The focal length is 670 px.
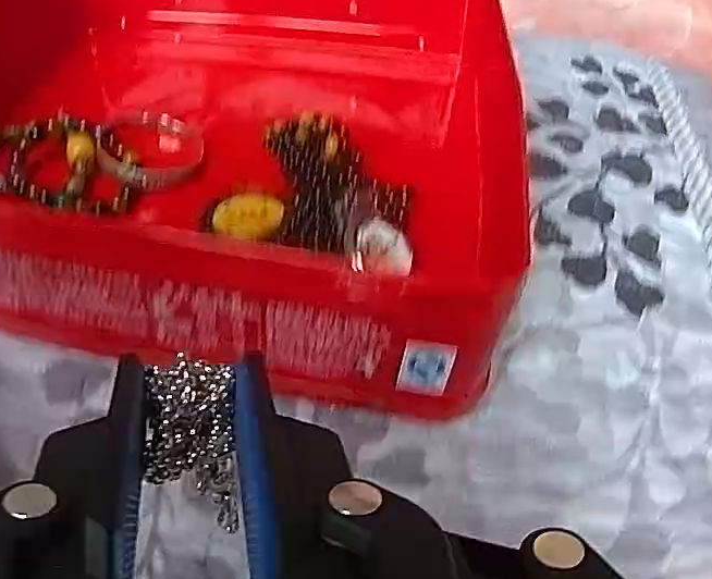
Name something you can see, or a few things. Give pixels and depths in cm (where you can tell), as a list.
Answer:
- box [244,319]: 18.7 cm
- bunched silver chain [189,428]

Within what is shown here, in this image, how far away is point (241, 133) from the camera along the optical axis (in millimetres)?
304

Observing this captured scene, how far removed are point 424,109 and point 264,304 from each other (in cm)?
18.4

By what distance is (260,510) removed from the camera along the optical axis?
81 millimetres

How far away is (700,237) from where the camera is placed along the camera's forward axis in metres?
0.279

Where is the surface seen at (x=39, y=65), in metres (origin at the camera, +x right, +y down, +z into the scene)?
(-0.169, -0.121, 0.318)

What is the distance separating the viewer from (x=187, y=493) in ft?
0.626

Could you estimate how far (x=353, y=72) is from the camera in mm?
345

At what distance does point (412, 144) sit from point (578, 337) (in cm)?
12.3

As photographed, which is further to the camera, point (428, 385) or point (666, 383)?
point (666, 383)

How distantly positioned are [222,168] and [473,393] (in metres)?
0.151

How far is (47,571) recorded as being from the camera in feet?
0.218

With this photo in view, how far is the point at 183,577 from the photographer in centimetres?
17.3

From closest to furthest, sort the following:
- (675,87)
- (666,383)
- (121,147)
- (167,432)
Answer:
(167,432)
(666,383)
(121,147)
(675,87)

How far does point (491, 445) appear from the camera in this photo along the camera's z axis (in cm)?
21.0

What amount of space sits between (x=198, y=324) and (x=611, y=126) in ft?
0.808

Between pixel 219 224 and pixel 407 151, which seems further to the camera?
pixel 407 151

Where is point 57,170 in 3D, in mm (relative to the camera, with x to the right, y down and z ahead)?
(-132, -52, 274)
